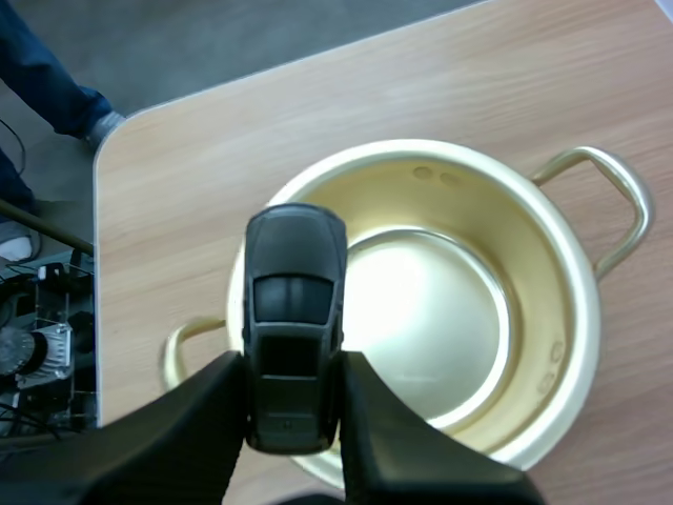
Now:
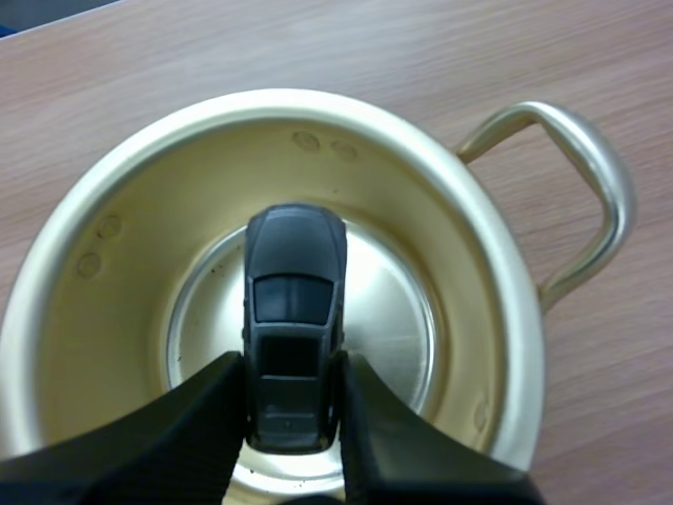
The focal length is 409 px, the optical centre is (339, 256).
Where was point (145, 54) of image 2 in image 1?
[275, 112]
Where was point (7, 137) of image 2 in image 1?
[172, 174]
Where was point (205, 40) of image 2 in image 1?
[320, 102]
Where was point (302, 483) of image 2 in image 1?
hidden
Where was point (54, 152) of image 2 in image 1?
[207, 184]
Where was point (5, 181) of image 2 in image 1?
[172, 205]
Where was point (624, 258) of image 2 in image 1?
[654, 259]
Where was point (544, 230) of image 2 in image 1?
[590, 239]
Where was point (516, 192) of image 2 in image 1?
[567, 211]
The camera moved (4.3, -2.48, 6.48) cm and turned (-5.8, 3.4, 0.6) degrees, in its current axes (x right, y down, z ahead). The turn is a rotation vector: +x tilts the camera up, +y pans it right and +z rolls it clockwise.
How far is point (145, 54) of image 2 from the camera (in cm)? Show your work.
Same point in image 1: (275, 112)
Lens distortion: small
With the camera's turn undone = (275, 112) rotated by (5.8, -3.4, -0.6) degrees = (245, 62)
Shift in x = 245 - 145 = 100 px
Pixels from centre = 245 - 339 = -94 px
Depth = (focal length × move right - pixels from centre × move ahead) / shift = (409 × 4.3 - (-94) × 6.48) / 100 = (1758.7 - (-609.12)) / 100 = 2367.82 / 100 = 23.7 cm
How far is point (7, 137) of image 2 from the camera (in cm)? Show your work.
Same point in image 1: (172, 174)
Lens distortion: small
With the camera's turn undone = (172, 174) rotated by (5.8, -3.4, -0.6) degrees = (137, 129)
Shift in x = 137 - 7 = 130 px
Pixels from centre = 137 - 339 = -202 px
Depth = (focal length × move right - pixels from centre × move ahead) / shift = (409 × 4.3 - (-202) × 6.48) / 130 = (1758.7 - (-1308.96)) / 130 = 3067.66 / 130 = 23.6 cm
